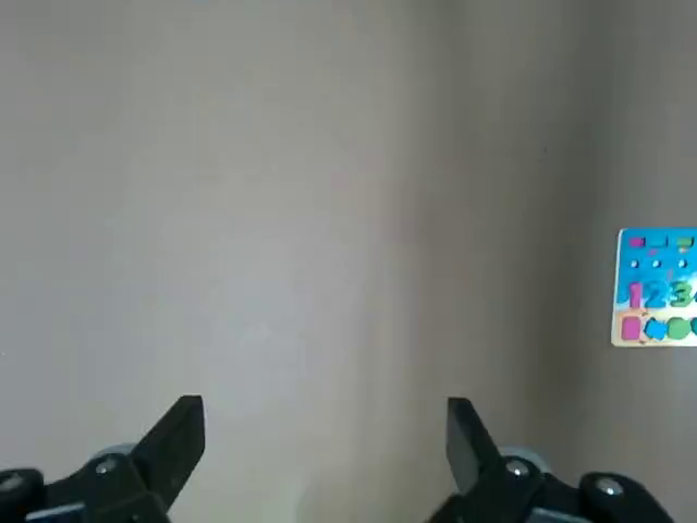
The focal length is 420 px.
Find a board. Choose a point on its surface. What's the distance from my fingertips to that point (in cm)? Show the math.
Where the fingertips would meet: pixel (328, 404), depth ≈ 15.6 cm
Board: pixel (656, 286), depth ≈ 62.3 cm
Forward = object depth - fingertip depth = 62.3 - 15.6 = 46.7 cm
Right of the fingertips ≈ 46.4 cm
Down from the fingertips ≈ -2.3 cm
Straight-line distance = √(forward² + right² + down²) = √(46.7² + 46.4² + (-2.3)²) = 65.9 cm
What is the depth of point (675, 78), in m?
0.590
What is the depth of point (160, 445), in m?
0.112
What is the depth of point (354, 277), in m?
0.626
